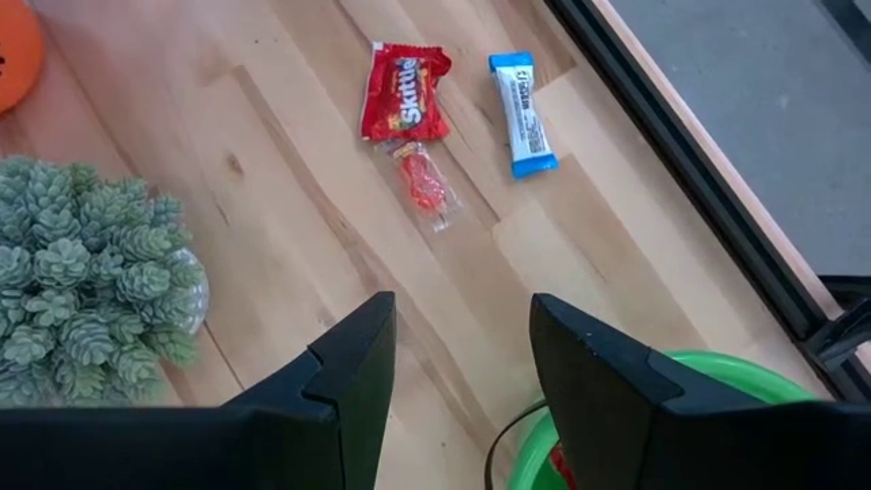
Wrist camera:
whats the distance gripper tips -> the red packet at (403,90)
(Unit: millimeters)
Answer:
256 mm
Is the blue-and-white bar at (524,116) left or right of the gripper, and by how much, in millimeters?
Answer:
Right 56 mm
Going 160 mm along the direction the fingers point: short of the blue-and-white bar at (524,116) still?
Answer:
Yes
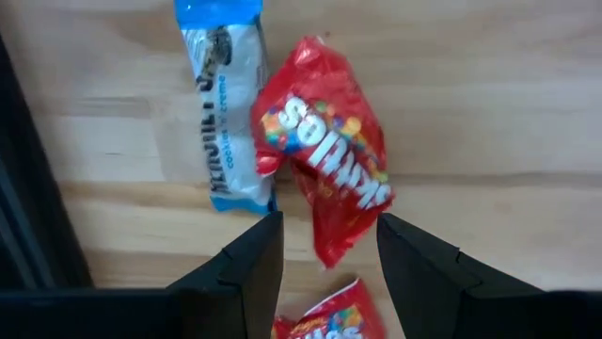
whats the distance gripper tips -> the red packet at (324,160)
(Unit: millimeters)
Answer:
24 mm
